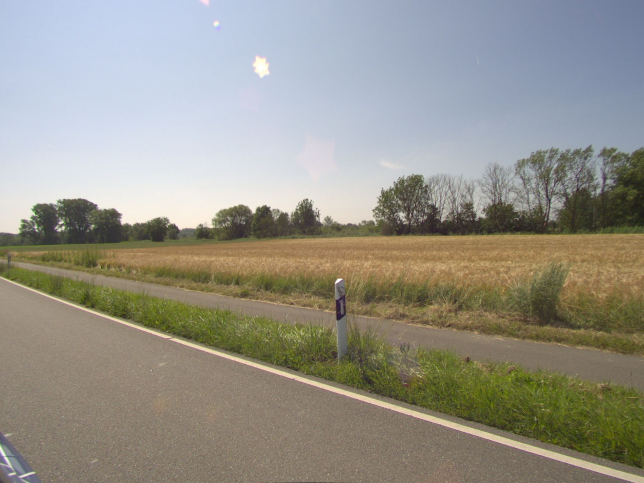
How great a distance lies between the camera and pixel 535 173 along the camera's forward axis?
71741 millimetres

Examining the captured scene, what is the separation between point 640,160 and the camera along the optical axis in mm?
62231

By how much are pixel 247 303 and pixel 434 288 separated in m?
5.16

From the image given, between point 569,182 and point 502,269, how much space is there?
7126 cm

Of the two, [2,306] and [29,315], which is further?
[2,306]

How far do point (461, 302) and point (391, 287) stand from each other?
195 cm

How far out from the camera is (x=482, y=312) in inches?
326

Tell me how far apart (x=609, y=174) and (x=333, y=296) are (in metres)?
73.3

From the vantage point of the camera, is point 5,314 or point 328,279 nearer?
point 5,314

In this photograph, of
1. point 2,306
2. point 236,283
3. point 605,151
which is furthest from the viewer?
point 605,151

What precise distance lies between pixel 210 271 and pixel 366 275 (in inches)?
268

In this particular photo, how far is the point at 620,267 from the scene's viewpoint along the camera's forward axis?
42.6 feet

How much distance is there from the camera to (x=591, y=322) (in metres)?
7.48

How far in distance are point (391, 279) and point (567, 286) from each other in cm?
408

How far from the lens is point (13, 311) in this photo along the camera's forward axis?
9267 mm

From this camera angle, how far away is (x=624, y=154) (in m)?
62.6

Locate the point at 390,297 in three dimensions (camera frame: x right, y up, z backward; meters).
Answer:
(1.70, -1.36, -10.11)

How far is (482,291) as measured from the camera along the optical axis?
908 centimetres

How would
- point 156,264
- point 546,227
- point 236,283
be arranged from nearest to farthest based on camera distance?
point 236,283, point 156,264, point 546,227

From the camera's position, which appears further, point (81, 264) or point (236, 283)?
point (81, 264)

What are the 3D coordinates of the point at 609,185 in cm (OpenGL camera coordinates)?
(4854, 914, -6900)

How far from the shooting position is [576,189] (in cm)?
7123

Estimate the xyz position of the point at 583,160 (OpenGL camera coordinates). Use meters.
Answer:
(43.77, 13.21, -68.31)
